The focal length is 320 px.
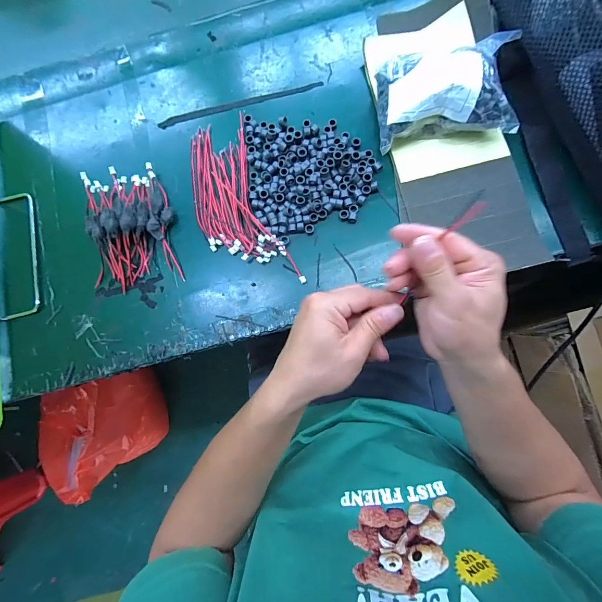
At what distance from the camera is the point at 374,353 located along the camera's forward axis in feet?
0.919

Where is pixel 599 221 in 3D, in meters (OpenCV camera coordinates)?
(0.305, -0.082, 0.329)

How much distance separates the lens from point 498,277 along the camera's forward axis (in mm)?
236

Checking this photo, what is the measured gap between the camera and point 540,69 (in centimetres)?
32.4

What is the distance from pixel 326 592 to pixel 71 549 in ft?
3.968

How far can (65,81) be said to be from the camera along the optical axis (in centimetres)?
40.1

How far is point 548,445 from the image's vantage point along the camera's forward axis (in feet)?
0.942

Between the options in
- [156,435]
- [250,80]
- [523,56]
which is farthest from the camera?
[156,435]

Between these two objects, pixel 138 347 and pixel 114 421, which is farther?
pixel 114 421

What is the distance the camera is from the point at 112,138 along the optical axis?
15.36 inches

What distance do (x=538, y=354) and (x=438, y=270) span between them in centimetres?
44.2

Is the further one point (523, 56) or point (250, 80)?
point (250, 80)

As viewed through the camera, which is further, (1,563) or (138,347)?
(1,563)

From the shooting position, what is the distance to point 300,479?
1.104 feet

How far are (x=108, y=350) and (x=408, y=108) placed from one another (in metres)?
0.403

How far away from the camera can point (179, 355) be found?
0.350 metres

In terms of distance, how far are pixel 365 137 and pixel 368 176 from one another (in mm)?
53

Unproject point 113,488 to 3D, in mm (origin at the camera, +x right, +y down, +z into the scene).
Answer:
(-589, 587, 1012)

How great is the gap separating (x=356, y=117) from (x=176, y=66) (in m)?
0.231

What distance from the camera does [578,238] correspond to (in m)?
0.334

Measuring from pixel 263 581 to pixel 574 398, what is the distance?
1.716 ft

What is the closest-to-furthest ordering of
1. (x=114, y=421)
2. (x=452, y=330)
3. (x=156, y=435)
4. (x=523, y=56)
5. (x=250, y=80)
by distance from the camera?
1. (x=452, y=330)
2. (x=523, y=56)
3. (x=250, y=80)
4. (x=114, y=421)
5. (x=156, y=435)

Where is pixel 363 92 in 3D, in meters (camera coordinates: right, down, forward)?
(0.073, -0.244, 0.378)
